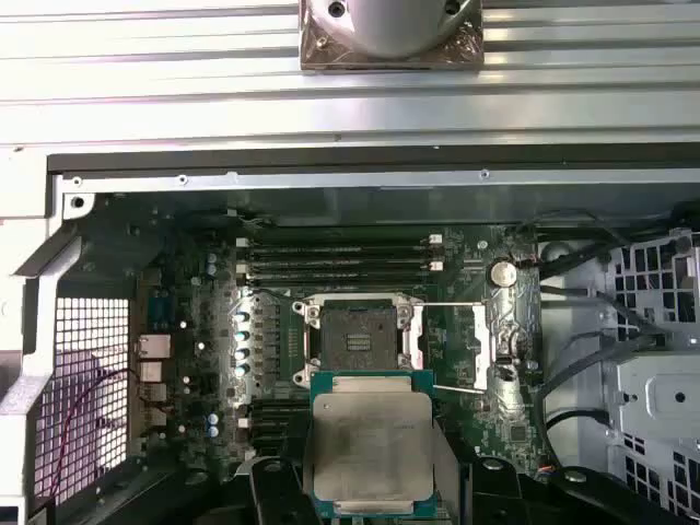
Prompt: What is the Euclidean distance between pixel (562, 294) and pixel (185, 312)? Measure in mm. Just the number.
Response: 304

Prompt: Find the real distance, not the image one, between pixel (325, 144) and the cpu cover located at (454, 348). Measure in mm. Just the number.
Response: 200

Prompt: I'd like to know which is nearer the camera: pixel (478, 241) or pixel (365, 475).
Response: pixel (365, 475)

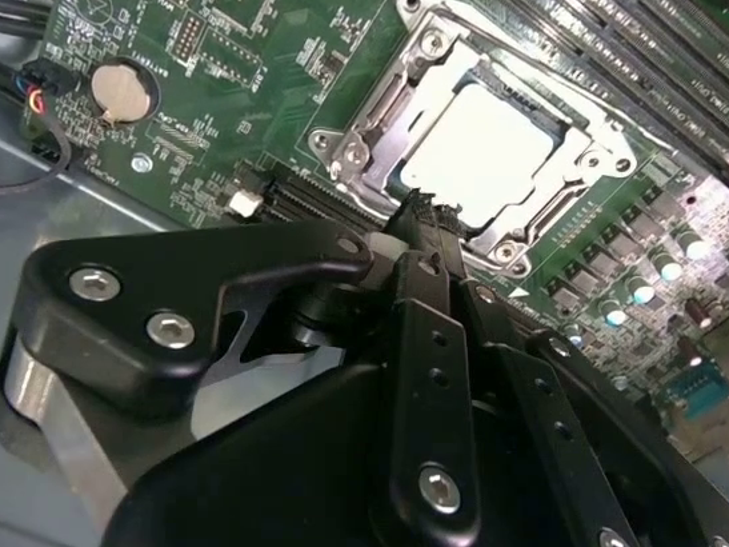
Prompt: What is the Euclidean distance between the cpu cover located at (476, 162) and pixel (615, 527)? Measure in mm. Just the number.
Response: 134

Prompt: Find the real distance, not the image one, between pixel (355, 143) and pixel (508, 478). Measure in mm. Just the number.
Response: 133

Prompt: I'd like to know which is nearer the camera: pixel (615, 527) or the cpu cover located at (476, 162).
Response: pixel (615, 527)

